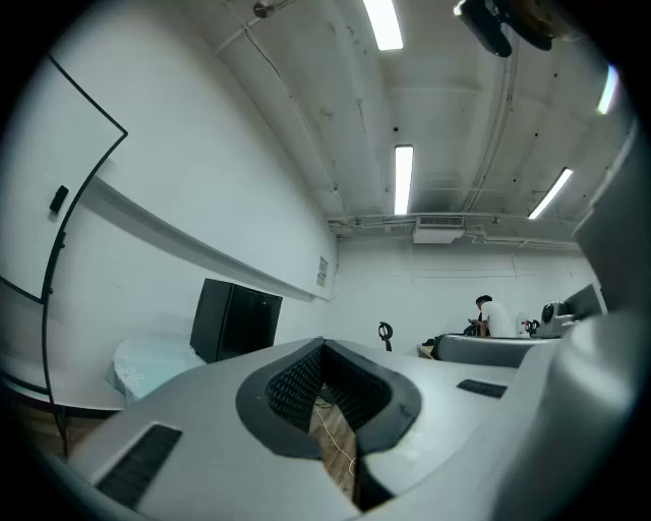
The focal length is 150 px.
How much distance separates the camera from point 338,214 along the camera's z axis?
3108 mm

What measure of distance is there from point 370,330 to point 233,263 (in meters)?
2.874

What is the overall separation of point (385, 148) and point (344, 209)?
126.8 cm

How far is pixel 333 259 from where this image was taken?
364.1cm

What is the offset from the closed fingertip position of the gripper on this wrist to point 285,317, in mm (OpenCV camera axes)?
(-600, 796, 2044)

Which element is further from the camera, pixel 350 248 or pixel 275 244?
pixel 350 248

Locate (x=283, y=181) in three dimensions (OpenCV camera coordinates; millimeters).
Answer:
(-550, -1034, 1841)

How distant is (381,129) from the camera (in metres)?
1.590

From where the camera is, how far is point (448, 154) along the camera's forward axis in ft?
5.387

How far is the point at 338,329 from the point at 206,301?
2959 millimetres

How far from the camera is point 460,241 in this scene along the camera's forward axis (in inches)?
117.94

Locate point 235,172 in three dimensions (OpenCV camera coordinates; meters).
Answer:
(-0.817, -0.804, 1.169)

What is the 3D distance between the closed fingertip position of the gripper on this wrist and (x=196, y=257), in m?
1.403

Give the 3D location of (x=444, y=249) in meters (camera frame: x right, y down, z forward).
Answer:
(2.785, -0.255, 3.086)

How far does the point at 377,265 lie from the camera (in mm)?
3498

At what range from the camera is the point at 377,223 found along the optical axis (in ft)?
10.563

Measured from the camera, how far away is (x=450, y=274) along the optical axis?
2868 millimetres

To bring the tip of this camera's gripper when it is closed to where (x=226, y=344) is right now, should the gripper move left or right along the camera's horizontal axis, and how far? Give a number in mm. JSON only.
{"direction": "left", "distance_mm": 507}

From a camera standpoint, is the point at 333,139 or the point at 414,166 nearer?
the point at 333,139

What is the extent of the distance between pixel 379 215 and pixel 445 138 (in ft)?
5.499

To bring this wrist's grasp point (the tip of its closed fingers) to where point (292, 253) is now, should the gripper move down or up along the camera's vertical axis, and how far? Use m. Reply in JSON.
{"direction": "up", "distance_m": 0.147}

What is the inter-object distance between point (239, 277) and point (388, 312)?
2.879 metres

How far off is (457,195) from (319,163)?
264.6 centimetres

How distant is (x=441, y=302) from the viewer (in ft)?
8.975

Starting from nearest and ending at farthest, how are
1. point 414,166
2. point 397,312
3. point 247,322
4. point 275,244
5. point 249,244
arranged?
point 247,322
point 249,244
point 275,244
point 414,166
point 397,312

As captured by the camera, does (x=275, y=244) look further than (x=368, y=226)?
No

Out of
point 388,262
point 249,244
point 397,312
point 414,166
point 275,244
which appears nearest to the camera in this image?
point 249,244
